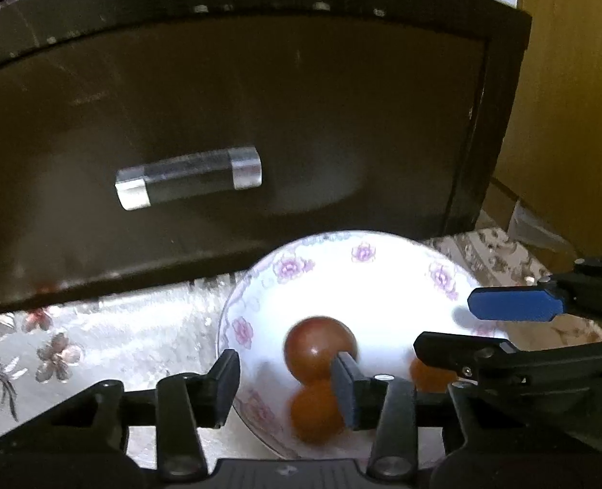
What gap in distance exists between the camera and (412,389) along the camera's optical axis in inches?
3.70

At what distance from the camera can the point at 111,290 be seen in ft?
0.812

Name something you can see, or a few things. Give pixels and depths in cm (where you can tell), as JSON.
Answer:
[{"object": "white plate", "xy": [359, 250], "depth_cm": 26.5}, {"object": "yellow-brown panel", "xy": [581, 85]}, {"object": "clear bar handle", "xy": [186, 178]}, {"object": "orange", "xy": [311, 415], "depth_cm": 16.5}, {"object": "dark red tomato", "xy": [317, 346], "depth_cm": 18.3}]

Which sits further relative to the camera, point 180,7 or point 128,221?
point 128,221

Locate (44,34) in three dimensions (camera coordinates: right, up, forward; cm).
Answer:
(-13.3, 11.7, 12.9)

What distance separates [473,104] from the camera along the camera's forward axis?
250 mm

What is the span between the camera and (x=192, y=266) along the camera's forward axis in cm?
26.7

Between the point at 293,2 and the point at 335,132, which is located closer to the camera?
the point at 293,2

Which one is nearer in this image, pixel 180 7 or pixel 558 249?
pixel 180 7

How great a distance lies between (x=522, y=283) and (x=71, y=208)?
14.28 inches

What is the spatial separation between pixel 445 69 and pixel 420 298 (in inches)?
6.66

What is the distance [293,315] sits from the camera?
236mm

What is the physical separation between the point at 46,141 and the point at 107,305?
0.424ft

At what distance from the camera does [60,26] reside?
5.16 inches

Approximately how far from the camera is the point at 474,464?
5.1 cm

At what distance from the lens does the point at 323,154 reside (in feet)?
0.799

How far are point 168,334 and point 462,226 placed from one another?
0.285 m

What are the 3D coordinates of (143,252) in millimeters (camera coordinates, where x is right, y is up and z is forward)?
(-115, -5, 244)
